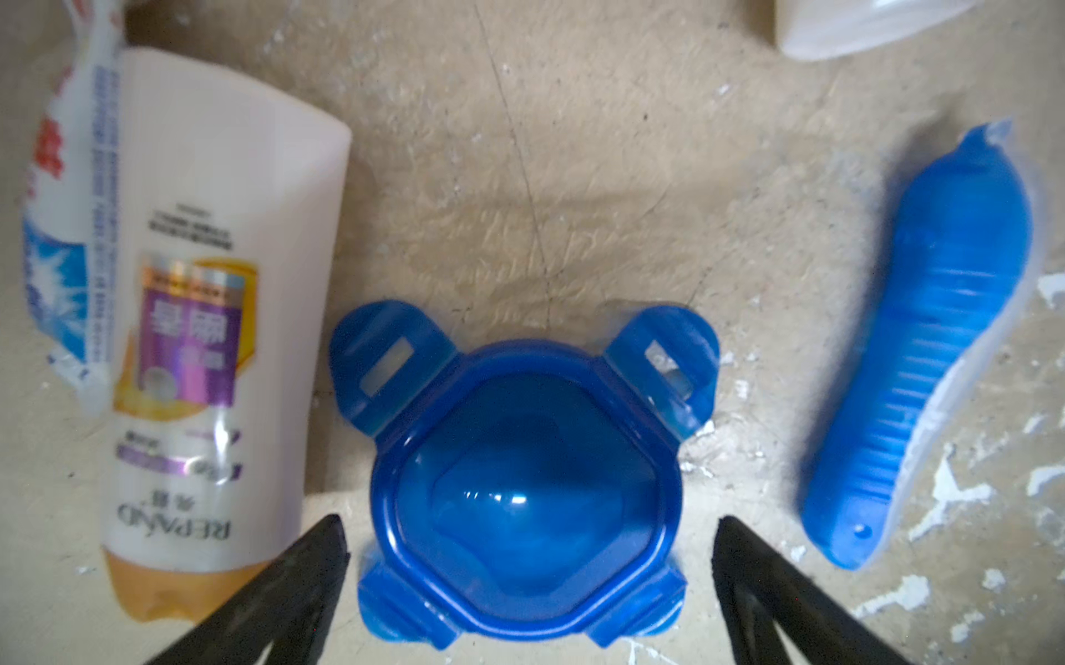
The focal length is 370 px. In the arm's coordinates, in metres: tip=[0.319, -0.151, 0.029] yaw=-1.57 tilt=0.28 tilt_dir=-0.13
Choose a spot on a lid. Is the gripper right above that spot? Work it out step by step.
Lid: pixel (525, 490)
Going straight down, the gripper lands at: (528, 510)
Gap right in the picture ≈ -0.001 m
Gap up in the picture ≈ 0.006 m
Picture right, in the arm's axes = (cos(yaw), sin(yaw)) = (cos(-1.57), sin(-1.57)) = (0.001, -1.000)
Picture up, in the arm's axes = (-sin(yaw), cos(yaw)) = (1.000, 0.001)
Move = gap right × picture right + gap up × picture up = -0.001 × (0.001, -1.000) + 0.006 × (1.000, 0.001) = (0.006, 0.001) m
Target = tip + move = (0.319, -0.151) + (0.006, 0.001) = (0.325, -0.150) m
Distance to move = √(0.006² + 0.001²) = 0.006 m
Lined up (within 0.02 m)? 0.006 < 0.02, so yes
